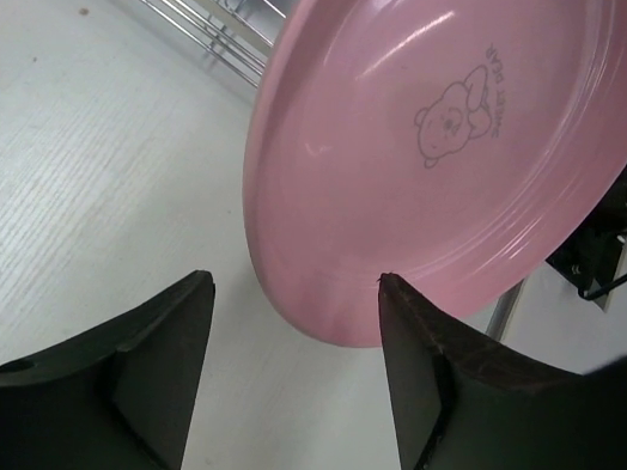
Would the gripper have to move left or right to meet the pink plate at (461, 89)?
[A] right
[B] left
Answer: A
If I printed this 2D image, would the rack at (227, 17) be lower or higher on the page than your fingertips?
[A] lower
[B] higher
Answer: B
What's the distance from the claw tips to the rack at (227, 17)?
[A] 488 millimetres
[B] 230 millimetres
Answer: B
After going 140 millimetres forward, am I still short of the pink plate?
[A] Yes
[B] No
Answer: B
